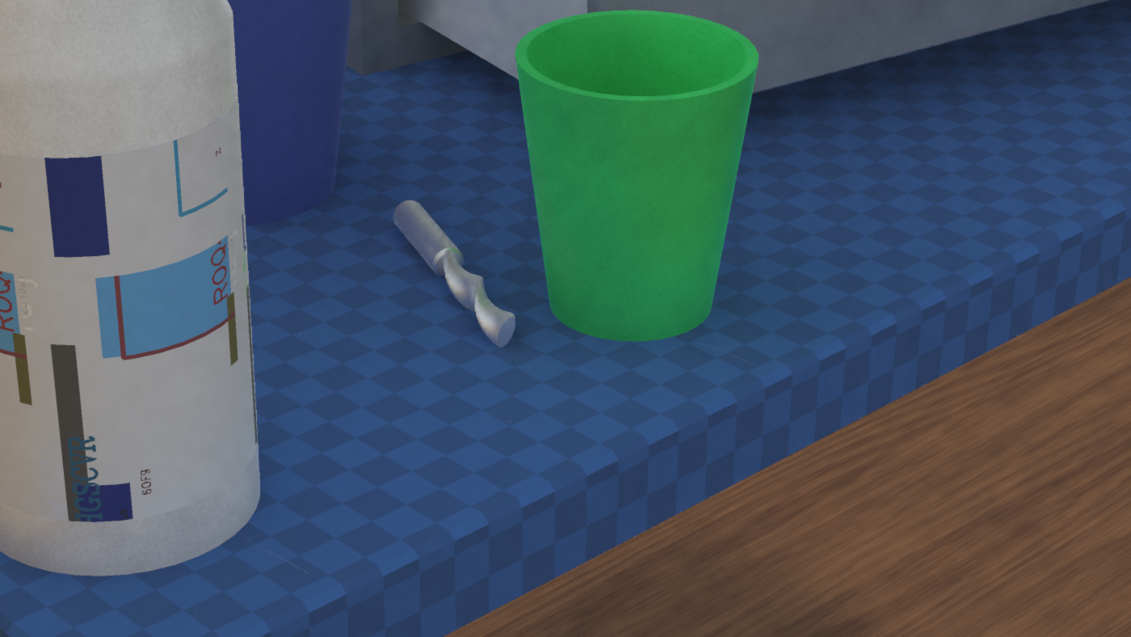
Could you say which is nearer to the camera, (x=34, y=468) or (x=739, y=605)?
(x=34, y=468)

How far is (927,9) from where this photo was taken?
814 mm

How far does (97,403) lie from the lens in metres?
0.542

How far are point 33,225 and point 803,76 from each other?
339 mm

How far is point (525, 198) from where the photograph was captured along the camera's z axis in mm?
750

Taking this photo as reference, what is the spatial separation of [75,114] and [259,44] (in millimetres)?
192

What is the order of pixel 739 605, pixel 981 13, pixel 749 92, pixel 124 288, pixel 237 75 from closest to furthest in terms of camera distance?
pixel 124 288, pixel 749 92, pixel 237 75, pixel 981 13, pixel 739 605

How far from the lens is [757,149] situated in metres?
0.784

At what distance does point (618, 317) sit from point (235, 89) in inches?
6.23

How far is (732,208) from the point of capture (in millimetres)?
745

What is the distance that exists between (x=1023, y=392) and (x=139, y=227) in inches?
59.51

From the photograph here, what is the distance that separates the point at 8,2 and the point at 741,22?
0.315 metres

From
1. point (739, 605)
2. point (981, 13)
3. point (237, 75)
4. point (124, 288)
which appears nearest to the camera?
point (124, 288)

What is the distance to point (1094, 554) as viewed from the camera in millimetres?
1752

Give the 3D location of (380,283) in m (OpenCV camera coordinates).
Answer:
(-0.053, -0.010, 0.698)

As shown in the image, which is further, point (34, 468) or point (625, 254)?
point (625, 254)

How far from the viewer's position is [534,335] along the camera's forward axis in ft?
2.199

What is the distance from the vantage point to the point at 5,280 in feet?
1.741

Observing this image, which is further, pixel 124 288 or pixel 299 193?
pixel 299 193

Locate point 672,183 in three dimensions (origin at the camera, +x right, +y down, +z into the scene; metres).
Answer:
(0.028, -0.036, 0.640)

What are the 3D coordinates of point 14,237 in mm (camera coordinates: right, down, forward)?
(-120, -18, 524)

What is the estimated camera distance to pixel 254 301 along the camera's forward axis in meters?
0.687

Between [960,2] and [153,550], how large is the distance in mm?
382
